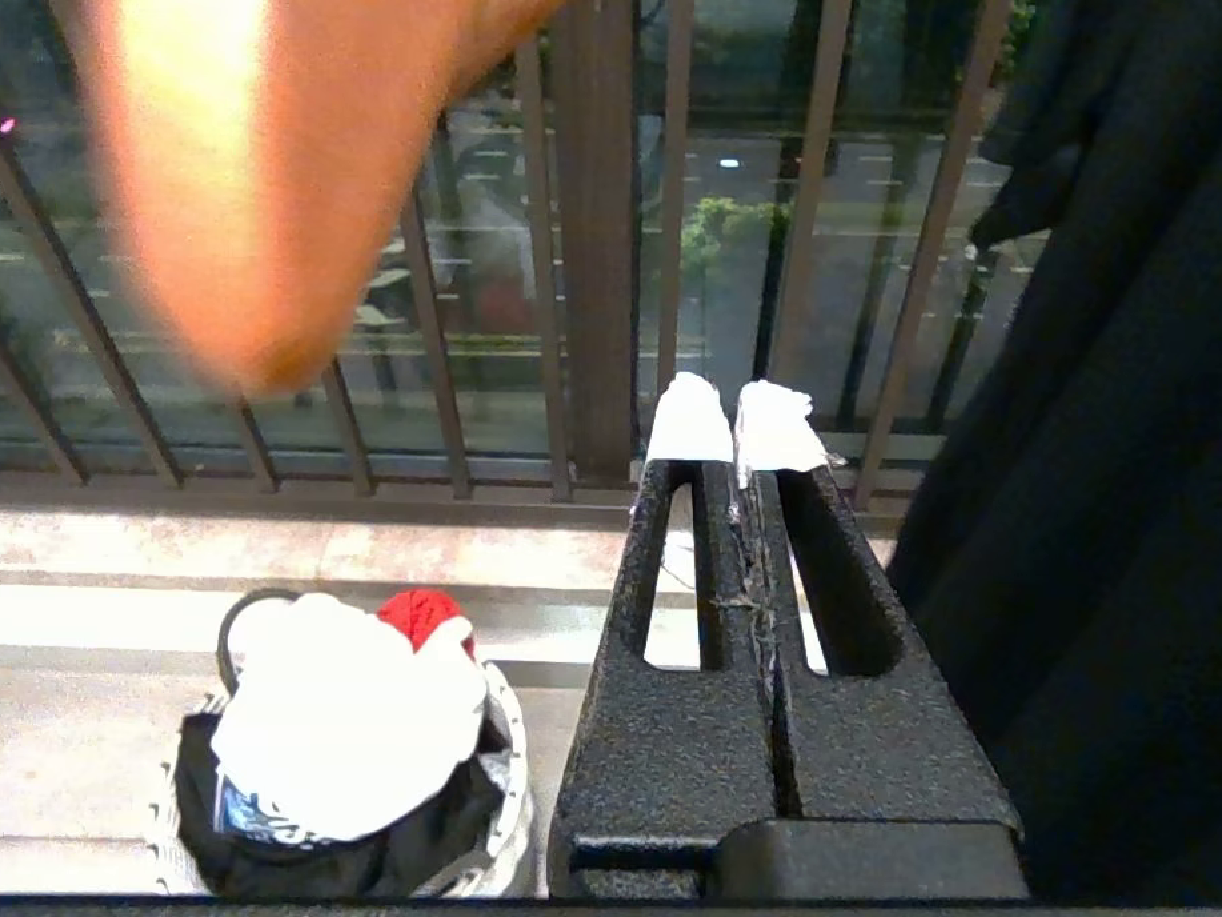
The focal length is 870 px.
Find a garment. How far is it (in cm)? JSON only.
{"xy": [376, 865], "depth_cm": 80.6}
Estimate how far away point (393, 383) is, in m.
1.04
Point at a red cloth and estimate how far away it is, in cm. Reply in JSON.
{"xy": [417, 608], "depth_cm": 94.2}
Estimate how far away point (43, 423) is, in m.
1.05
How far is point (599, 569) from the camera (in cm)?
111.5
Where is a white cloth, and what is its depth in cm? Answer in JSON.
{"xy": [347, 735], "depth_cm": 78.5}
